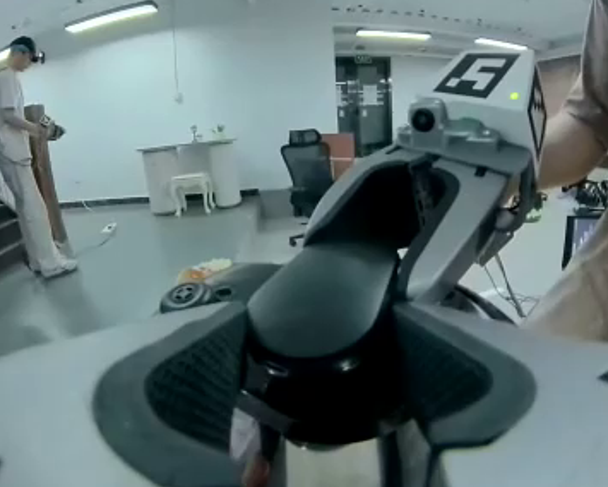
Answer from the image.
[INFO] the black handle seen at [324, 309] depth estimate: 0.3 feet
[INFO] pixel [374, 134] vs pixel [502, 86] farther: pixel [374, 134]
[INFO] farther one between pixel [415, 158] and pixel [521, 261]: pixel [521, 261]
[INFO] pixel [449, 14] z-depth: 8.7 feet
